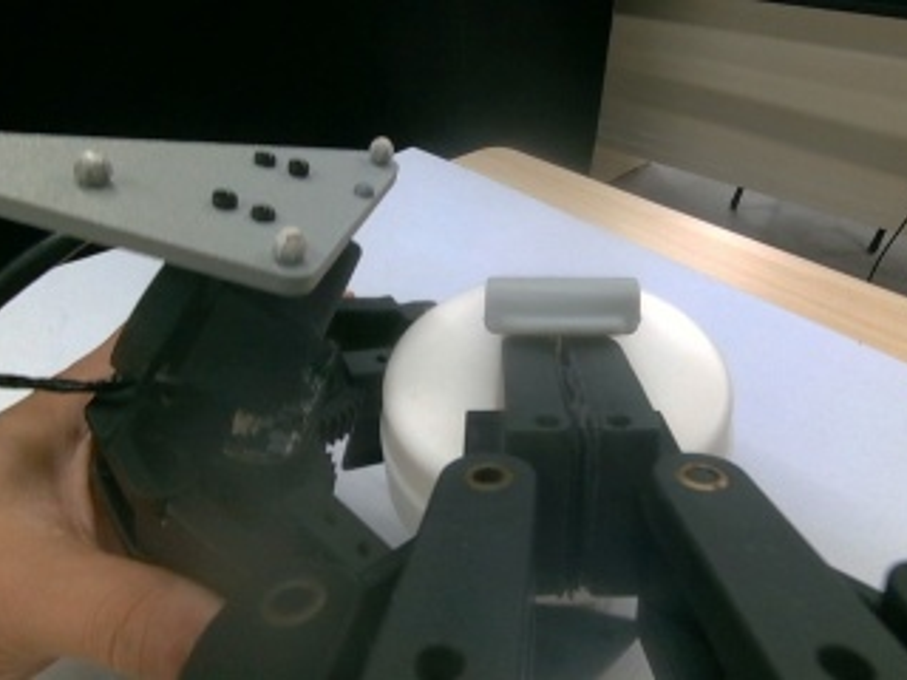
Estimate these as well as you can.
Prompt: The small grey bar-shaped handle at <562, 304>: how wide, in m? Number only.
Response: 0.010

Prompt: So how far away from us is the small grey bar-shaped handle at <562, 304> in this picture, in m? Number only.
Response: 0.110

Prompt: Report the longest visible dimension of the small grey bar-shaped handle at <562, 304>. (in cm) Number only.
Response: 2.7

